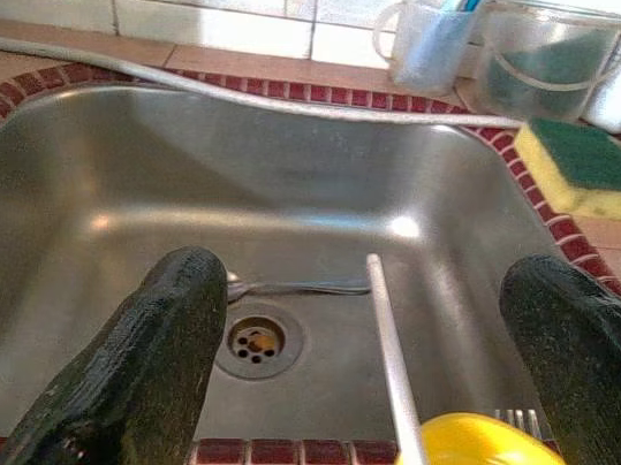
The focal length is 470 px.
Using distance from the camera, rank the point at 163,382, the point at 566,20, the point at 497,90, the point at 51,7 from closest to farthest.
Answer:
the point at 163,382 → the point at 566,20 → the point at 497,90 → the point at 51,7

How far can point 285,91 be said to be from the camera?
0.42m

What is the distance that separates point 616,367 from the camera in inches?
2.51

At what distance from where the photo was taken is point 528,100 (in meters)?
0.38

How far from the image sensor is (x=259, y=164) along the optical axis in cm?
45.8

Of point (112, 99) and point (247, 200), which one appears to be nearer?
point (112, 99)

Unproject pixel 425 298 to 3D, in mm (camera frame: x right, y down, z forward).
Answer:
(113, 65, 449)

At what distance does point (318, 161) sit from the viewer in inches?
17.95

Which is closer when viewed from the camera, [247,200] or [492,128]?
[492,128]

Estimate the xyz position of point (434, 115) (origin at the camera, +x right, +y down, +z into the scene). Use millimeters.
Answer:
(111, -105, 411)

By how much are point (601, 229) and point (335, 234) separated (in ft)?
0.84

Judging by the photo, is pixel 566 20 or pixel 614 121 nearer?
pixel 566 20

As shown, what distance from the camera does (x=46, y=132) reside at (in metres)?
0.38

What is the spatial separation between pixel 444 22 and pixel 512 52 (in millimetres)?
64

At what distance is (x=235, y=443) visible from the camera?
17.6 cm

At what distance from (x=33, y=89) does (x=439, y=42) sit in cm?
33.9

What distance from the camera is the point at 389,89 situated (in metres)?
0.45

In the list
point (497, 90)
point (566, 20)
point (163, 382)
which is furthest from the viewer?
point (497, 90)

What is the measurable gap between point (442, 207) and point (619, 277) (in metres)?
0.20

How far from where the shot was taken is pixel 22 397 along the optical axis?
0.33m

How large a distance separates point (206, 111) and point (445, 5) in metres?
0.23

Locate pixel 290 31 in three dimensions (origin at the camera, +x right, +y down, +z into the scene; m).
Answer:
(-0.019, -0.200, 0.464)

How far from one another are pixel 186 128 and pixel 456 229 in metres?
0.27
